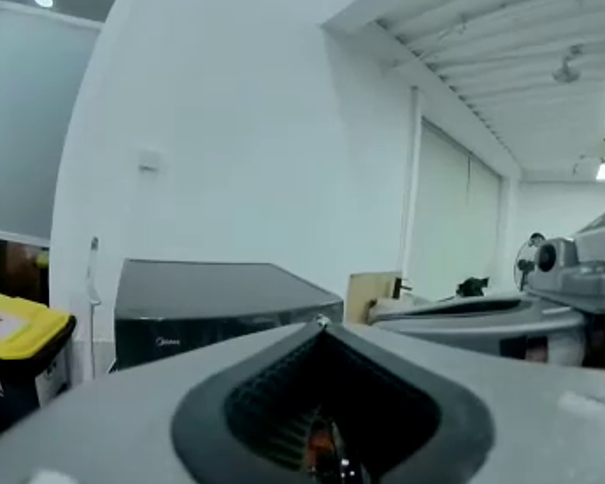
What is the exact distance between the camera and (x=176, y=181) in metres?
1.132

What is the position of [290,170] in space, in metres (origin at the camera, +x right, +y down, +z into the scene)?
(-0.072, -0.398, 1.451)

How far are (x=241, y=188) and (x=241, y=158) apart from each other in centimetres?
15.2

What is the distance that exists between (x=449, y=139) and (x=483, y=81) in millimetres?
883

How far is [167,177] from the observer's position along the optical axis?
1.107 meters

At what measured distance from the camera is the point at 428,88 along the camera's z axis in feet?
6.752

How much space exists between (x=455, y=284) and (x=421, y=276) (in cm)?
101.6

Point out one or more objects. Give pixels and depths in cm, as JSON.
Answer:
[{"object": "machine", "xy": [216, 306], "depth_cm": 62.1}]

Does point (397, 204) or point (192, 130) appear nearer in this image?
point (192, 130)

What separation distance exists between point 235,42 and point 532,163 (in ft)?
17.556

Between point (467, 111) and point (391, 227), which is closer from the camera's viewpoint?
point (391, 227)

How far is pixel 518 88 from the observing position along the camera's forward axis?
1.814 m

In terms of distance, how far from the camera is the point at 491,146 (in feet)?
10.428

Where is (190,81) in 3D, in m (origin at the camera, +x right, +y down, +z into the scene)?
(-0.546, -0.738, 1.058)

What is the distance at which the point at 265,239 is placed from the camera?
1441 millimetres

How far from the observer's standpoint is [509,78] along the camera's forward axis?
170.6 cm

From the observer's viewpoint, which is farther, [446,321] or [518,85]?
[518,85]

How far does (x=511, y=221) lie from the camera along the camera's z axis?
419.0 cm
